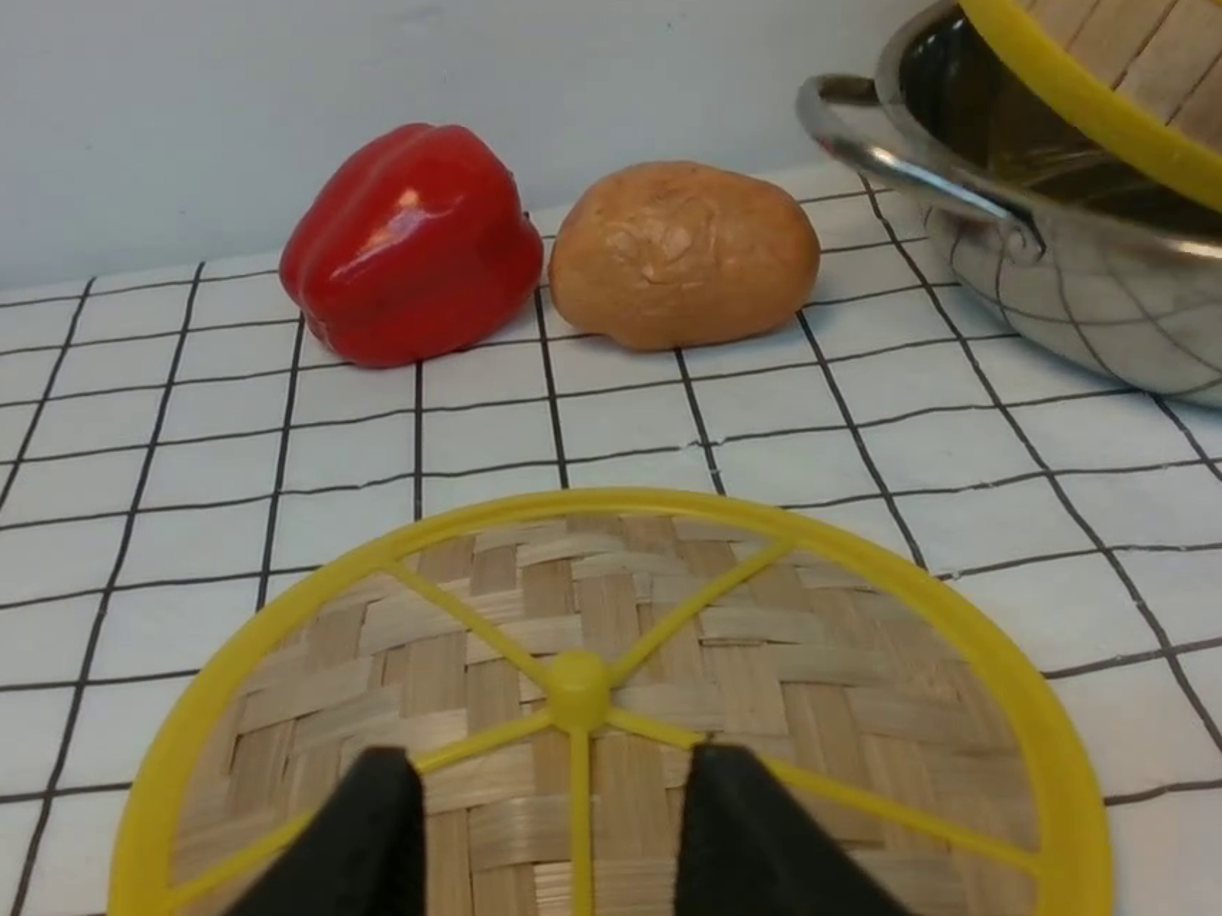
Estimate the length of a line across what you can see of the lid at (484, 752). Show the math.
True size: about 20.5 cm
Edges: (150, 752), (1080, 752)
Size in pixels = 1080 - 150 = 930 px
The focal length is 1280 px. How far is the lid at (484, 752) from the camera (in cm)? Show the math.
Depth = focal length * true size / size in pixels = 1280 * 20.5 / 930 = 28.2 cm
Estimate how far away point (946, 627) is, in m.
0.293
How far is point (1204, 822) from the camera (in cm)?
27.3
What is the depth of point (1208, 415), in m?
0.382
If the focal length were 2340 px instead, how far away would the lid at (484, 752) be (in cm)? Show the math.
Depth = focal length * true size / size in pixels = 2340 * 20.5 / 930 = 51.6 cm
